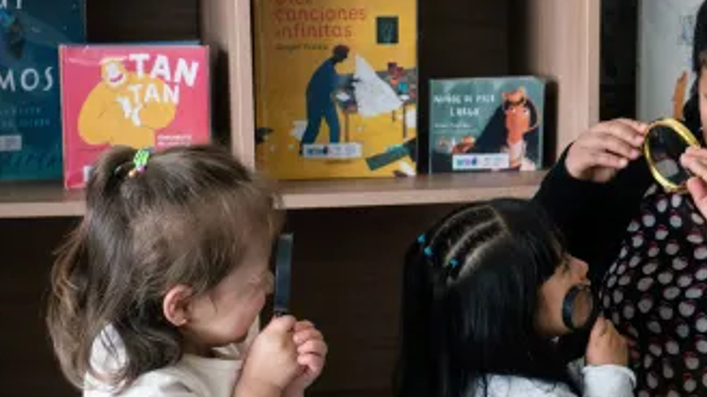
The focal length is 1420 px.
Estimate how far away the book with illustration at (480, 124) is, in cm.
208.8
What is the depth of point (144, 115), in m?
1.906
